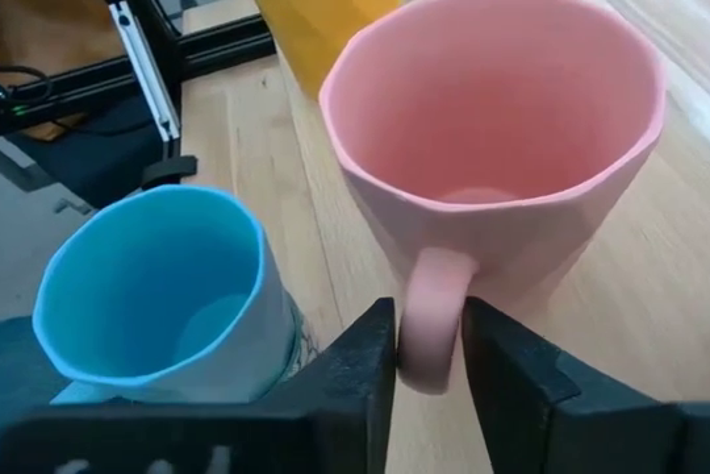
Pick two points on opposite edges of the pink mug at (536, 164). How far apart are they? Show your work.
Real size ≈ 7.3 cm
Edges: (364, 216), (661, 127)
Apparent size = √((661 - 364)² + (216 - 127)²) = 310 px
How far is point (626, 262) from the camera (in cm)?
33.4
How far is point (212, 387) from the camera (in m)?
0.172
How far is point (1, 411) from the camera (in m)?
0.418
